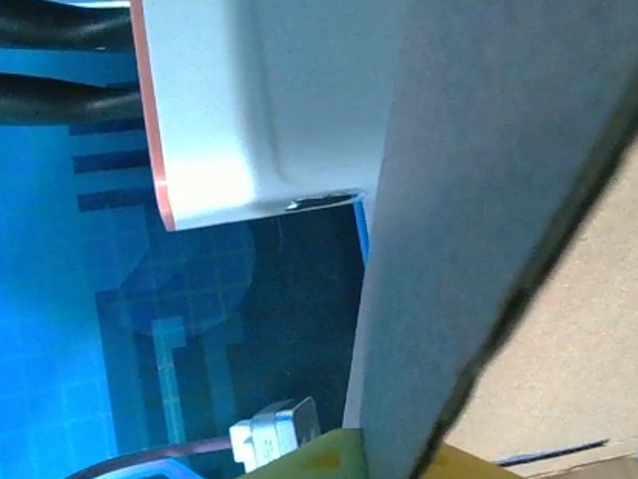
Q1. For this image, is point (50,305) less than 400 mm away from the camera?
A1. no

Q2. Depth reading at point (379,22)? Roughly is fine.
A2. 284 mm

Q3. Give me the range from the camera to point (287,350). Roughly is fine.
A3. 700 mm

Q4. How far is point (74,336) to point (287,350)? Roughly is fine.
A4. 227 mm

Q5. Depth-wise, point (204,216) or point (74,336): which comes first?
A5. point (204,216)

